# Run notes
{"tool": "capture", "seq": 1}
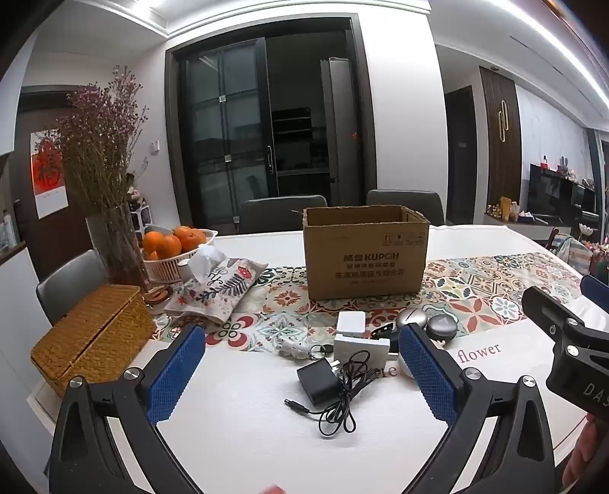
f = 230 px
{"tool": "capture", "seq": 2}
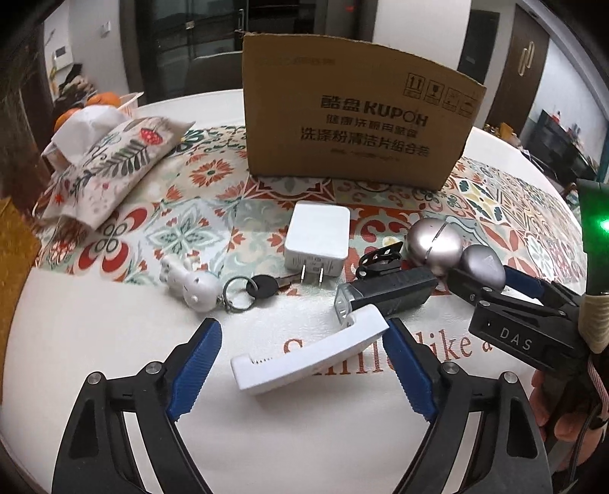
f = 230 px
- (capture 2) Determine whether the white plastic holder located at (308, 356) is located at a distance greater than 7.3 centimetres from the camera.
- Yes
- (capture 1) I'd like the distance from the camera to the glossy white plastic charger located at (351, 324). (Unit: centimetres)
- It's 34.6 centimetres away.
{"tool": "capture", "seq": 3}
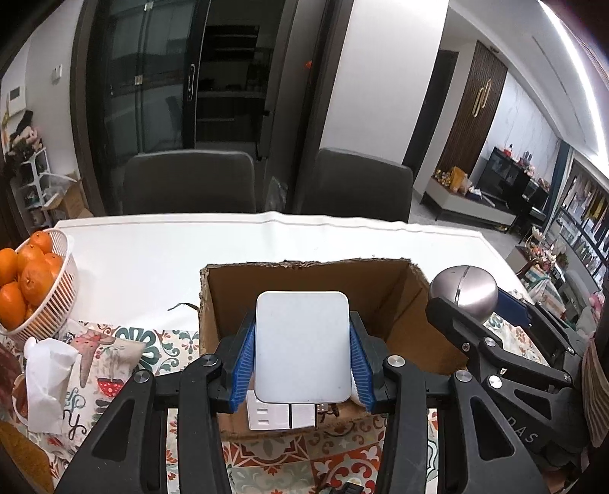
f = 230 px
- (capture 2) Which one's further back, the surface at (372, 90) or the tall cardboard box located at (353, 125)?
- The tall cardboard box located at (353, 125) is the farther one.
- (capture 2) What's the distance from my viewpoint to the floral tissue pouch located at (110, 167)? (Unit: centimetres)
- Depth: 17.5 centimetres.
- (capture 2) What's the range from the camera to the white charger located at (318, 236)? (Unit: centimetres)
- About 16.2 centimetres from the camera.
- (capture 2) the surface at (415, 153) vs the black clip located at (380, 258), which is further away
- The surface at (415, 153) is further away.
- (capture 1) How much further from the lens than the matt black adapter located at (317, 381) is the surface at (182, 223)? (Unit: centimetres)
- 149.4 centimetres behind.
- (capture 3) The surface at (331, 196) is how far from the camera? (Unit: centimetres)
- Estimated at 70.8 centimetres.
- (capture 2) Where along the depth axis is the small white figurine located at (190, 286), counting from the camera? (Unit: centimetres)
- 13.1 centimetres from the camera.
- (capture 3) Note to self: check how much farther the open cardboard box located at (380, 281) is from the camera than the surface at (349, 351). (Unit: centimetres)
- Approximately 16.8 centimetres.
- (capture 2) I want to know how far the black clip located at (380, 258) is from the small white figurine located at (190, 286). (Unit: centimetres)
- Straight line: 13.2 centimetres.
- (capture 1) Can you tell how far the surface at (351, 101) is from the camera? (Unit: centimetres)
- Estimated at 146.4 centimetres.
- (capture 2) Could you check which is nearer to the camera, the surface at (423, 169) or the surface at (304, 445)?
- The surface at (304, 445) sits closer.
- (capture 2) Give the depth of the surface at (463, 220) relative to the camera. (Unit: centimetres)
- I'd estimate 22.3 centimetres.
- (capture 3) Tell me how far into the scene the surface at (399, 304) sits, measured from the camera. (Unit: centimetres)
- About 27.6 centimetres from the camera.
